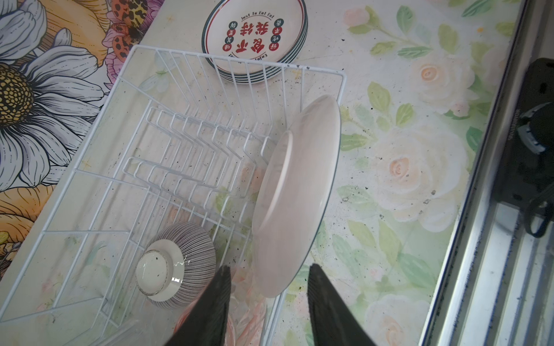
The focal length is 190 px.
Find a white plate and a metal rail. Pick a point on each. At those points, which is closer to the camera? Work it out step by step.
White plate: pixel (296, 195), depth ≈ 13.7 cm
Metal rail: pixel (479, 239), depth ≈ 24.1 cm
Compare the depths: 13.7 < 24.1
Closer to the camera: white plate
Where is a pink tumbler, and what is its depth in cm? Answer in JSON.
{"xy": [249, 299], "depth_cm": 28.6}
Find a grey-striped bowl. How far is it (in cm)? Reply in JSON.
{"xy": [179, 263], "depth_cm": 25.0}
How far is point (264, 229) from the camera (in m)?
0.16
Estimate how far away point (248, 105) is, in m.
0.37
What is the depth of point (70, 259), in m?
0.38
